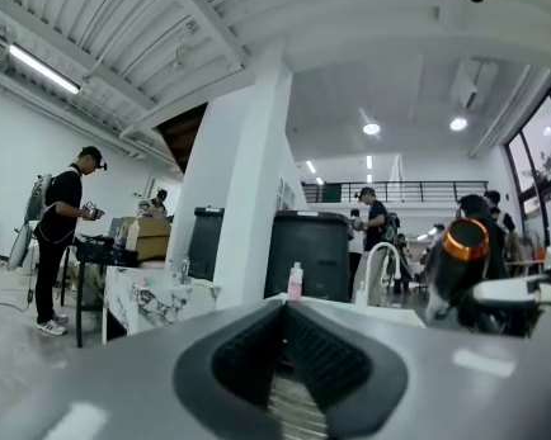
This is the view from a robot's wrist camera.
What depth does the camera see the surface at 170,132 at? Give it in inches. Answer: Somewhere near 108.2 inches.
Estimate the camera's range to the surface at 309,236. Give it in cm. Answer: Depth: 123.1 centimeters.
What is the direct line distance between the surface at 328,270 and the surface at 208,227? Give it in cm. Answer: Just about 97.9 centimeters.
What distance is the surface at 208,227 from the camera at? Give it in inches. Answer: I'd say 59.9 inches.
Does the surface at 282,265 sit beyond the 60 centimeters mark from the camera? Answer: Yes
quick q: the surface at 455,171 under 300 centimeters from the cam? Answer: No
